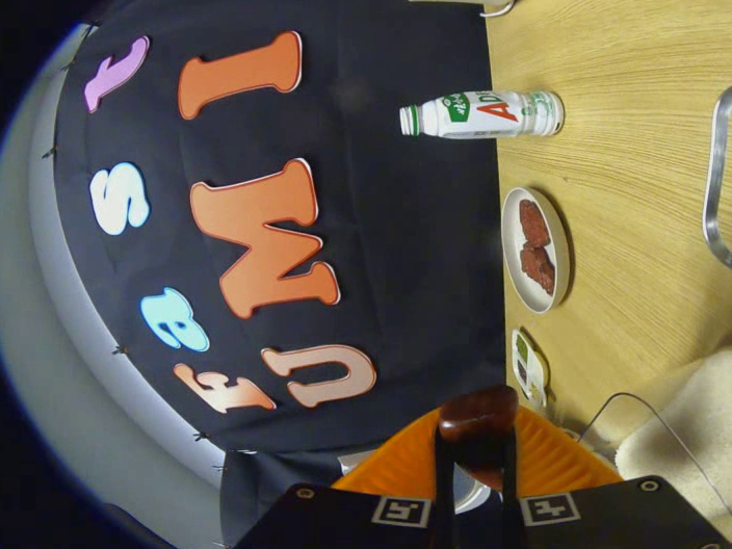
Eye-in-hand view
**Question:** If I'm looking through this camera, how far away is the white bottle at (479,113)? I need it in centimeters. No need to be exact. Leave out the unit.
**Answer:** 31

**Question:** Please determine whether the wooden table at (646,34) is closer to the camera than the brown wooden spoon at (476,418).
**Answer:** Nope.

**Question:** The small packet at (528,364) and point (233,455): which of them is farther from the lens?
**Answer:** point (233,455)

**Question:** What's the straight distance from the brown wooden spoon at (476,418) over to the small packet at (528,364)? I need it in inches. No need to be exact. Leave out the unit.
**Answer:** 24

